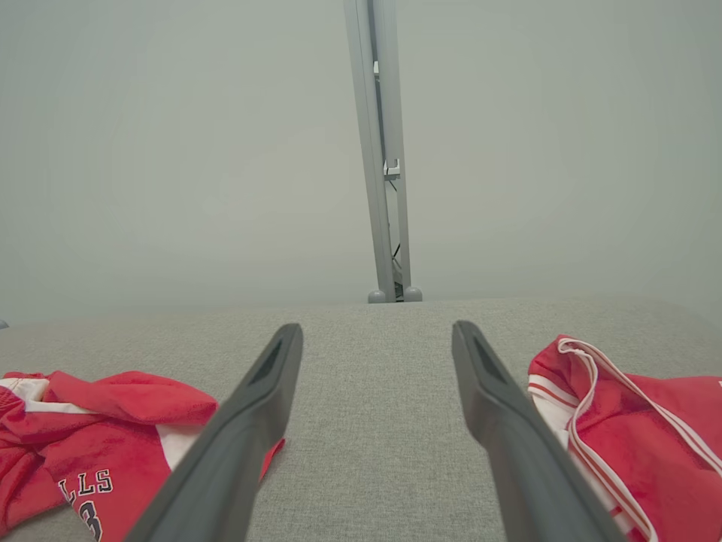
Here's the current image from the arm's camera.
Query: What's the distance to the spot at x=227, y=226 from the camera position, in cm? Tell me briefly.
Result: From where the picture was taken, the spot at x=227, y=226 is about 77.8 centimetres away.
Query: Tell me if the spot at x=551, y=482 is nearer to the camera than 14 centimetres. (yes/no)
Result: Yes.
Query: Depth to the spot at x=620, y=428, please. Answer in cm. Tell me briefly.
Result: The spot at x=620, y=428 appears at a camera distance of 22.7 centimetres.
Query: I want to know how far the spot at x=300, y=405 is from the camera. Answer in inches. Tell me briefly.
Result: From where the picture was taken, the spot at x=300, y=405 is about 12.7 inches away.
